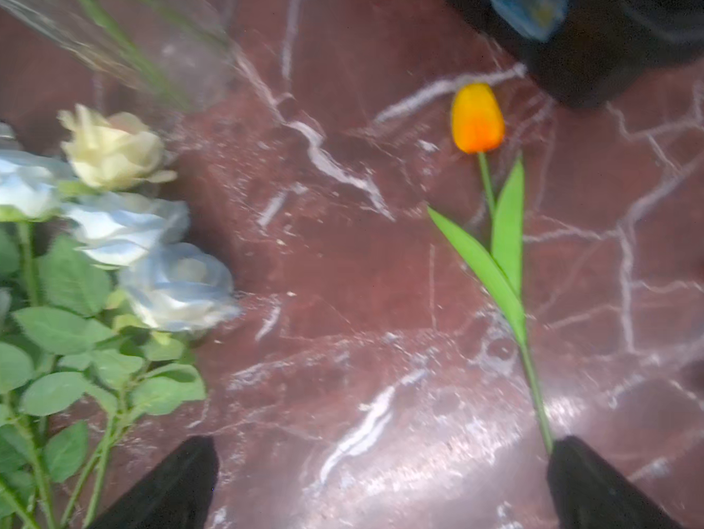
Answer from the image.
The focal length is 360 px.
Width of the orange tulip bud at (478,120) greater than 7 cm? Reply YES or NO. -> NO
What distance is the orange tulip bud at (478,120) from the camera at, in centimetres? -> ~24.2 cm
